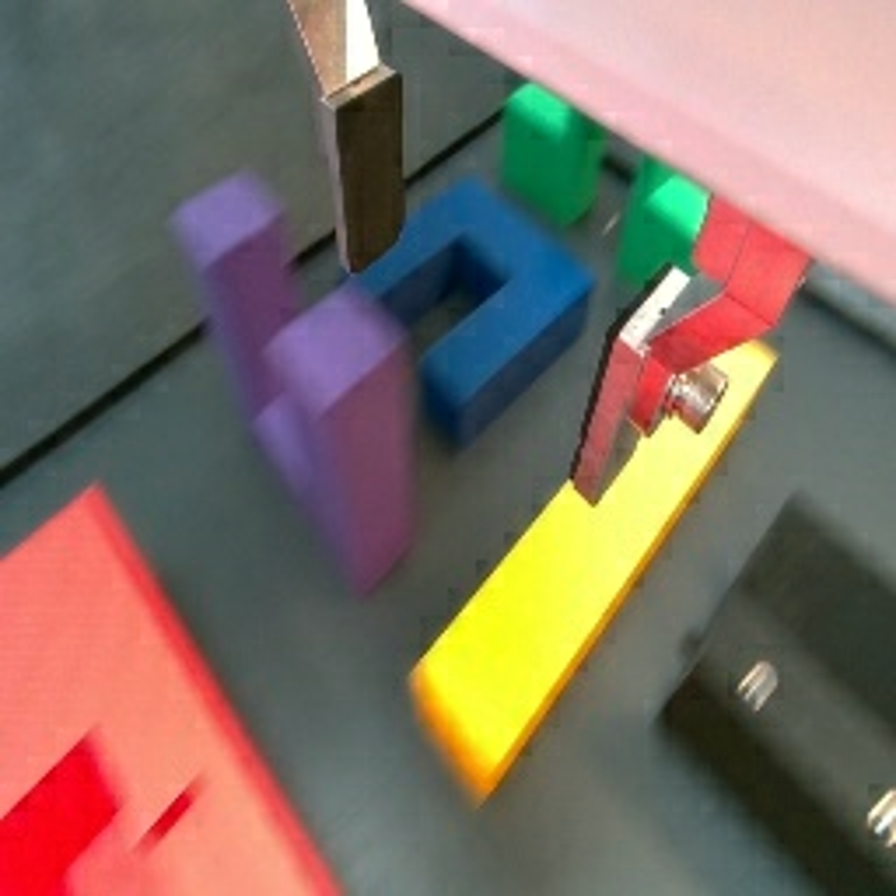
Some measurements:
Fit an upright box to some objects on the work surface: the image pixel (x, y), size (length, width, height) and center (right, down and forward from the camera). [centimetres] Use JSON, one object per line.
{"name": "purple U-shaped block", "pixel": [323, 390], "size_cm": [9.9, 3.6, 9.9], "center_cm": [-5.9, -1.3, 22.6]}
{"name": "yellow rectangular block", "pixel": [491, 677], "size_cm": [20.0, 3.9, 3.7], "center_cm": [7.2, 2.7, 23.9]}
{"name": "blue U-shaped block", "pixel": [530, 292], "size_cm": [10.4, 10.0, 3.0], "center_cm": [1.0, -5.8, 30.6]}

